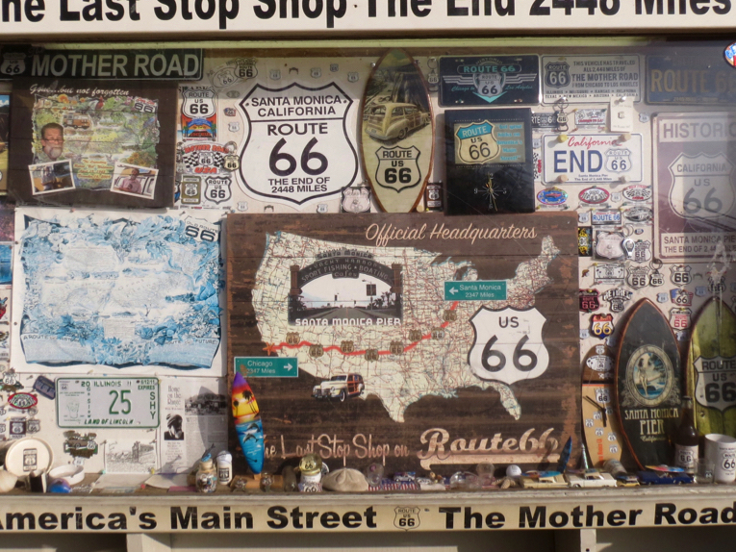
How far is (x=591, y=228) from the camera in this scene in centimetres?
221

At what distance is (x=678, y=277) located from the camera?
2.24 m

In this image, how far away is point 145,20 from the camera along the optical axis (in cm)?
191

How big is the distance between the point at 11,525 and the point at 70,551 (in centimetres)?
35

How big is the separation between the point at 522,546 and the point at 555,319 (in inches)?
39.8

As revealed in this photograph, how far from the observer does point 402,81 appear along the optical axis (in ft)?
7.03

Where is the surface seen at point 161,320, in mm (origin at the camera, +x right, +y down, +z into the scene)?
(-859, 183, 2184)

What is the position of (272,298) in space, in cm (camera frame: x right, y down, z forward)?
(-39, 9, 217)

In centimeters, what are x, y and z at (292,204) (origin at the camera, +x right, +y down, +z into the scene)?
(-31, -30, 217)

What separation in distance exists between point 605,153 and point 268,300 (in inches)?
59.5

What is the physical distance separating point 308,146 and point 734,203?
1749mm

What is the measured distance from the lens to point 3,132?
2.11 metres

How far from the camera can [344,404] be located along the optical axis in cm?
222

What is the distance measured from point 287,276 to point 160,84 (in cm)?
95

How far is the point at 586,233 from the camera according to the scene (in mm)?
2209

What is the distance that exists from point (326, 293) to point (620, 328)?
4.01 feet

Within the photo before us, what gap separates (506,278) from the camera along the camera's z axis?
2.18 m

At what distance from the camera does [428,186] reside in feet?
7.12
